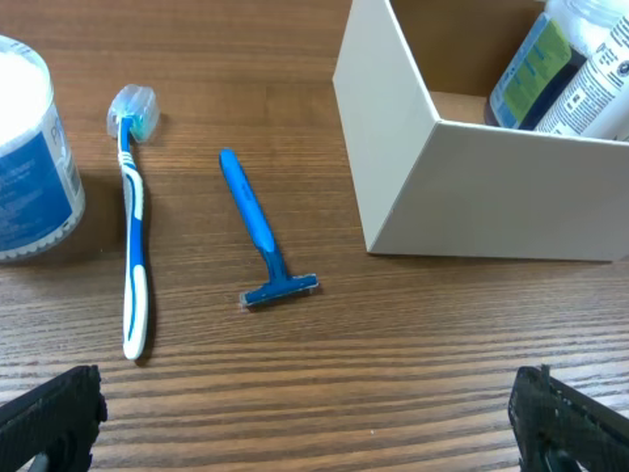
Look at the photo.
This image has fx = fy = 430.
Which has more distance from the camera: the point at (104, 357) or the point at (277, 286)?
the point at (277, 286)
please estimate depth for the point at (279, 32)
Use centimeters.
about 40.3 cm
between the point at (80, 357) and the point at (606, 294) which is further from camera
the point at (606, 294)
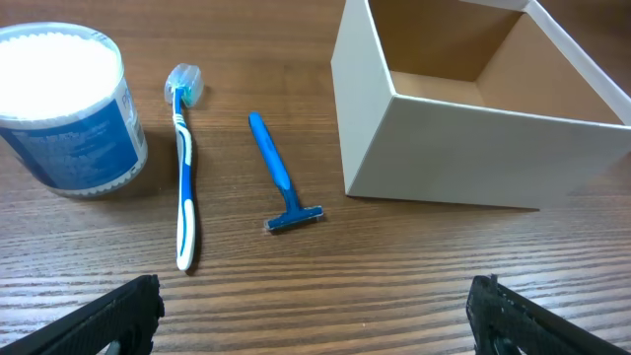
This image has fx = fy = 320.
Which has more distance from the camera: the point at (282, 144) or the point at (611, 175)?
the point at (611, 175)
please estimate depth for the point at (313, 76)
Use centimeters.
about 34.6 cm
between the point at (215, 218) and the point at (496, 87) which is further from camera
the point at (496, 87)
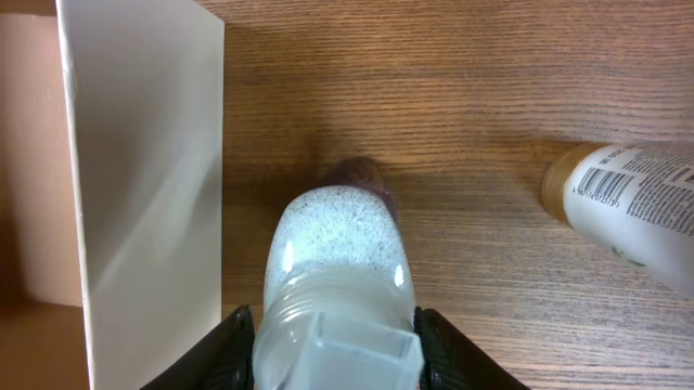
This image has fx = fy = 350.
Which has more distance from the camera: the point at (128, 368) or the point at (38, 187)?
the point at (38, 187)
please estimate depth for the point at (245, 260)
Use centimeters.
about 21.7 cm
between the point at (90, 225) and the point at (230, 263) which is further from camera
the point at (230, 263)
